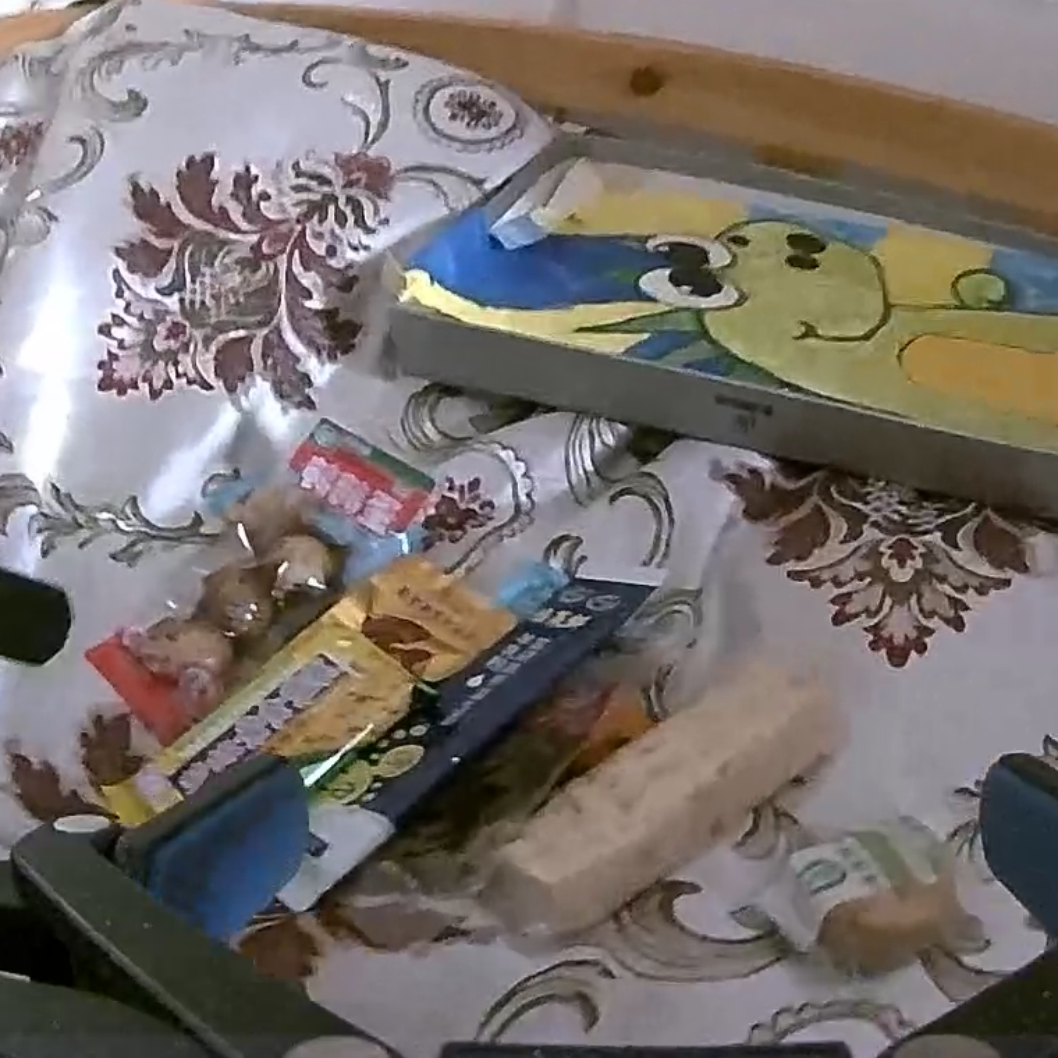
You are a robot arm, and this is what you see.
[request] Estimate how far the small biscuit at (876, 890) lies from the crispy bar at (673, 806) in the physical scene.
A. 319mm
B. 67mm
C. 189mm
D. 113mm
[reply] B
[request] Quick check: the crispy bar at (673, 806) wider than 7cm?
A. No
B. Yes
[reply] A
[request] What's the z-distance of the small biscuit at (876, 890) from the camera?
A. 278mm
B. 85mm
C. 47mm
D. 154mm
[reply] A
